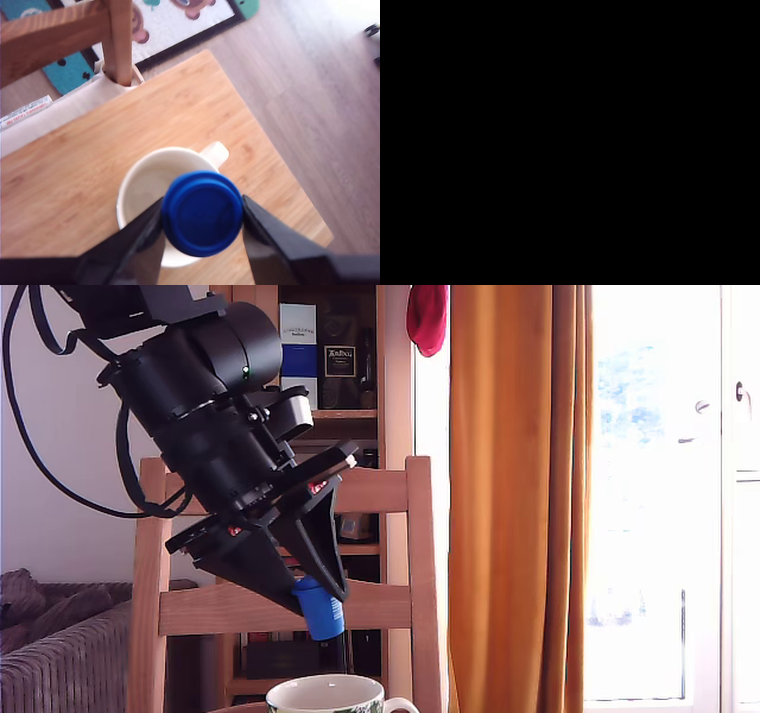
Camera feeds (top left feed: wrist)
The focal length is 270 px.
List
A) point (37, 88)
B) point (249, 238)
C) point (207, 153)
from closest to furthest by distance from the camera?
point (249, 238), point (207, 153), point (37, 88)

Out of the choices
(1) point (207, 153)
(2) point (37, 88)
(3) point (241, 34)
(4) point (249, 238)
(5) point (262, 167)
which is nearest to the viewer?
(4) point (249, 238)

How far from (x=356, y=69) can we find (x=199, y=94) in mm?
1638

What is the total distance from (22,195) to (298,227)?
0.281m

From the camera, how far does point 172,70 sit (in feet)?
0.968

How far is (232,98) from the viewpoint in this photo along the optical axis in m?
0.314

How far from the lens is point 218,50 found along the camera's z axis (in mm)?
1248

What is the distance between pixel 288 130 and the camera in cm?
134.1

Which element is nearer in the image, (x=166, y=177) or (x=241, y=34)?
(x=166, y=177)

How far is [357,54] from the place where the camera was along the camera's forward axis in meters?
1.605

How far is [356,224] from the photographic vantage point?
139.2 cm

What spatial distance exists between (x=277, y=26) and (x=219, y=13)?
34.9 centimetres

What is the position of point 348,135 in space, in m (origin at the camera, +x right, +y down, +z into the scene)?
(0.857, -0.031, 1.479)

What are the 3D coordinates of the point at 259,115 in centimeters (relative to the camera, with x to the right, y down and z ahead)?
(32.5, -12.5, 129.0)

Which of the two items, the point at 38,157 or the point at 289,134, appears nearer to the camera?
the point at 38,157

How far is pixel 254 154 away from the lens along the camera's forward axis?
0.308 m

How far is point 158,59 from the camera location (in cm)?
111.1

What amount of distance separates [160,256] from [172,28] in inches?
45.79

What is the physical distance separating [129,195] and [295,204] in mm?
189

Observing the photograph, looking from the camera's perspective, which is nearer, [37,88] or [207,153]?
[207,153]

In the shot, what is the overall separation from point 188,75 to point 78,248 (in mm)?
203

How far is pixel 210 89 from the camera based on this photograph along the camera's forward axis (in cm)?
30.6

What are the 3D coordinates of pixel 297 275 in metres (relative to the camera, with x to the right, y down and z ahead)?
(0.027, 0.035, 0.070)
